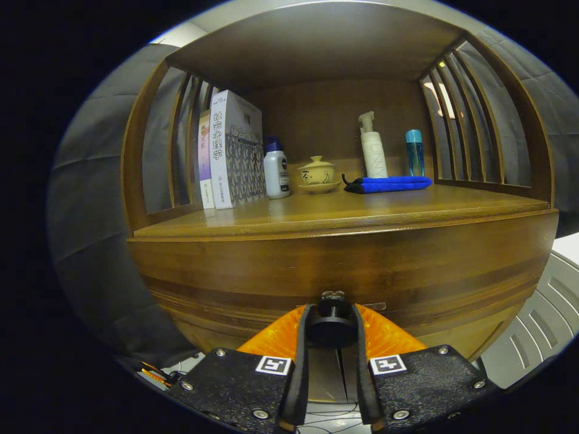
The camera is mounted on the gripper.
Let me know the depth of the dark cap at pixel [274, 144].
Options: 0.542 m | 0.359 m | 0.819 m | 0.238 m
0.359 m
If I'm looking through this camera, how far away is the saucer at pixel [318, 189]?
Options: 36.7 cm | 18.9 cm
36.7 cm
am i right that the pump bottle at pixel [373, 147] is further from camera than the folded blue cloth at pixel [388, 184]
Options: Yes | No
Yes
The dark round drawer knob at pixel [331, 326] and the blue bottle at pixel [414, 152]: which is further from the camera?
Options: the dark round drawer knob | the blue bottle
the blue bottle
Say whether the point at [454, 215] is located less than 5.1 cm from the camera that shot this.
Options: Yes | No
No
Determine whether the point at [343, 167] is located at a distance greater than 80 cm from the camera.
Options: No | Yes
No
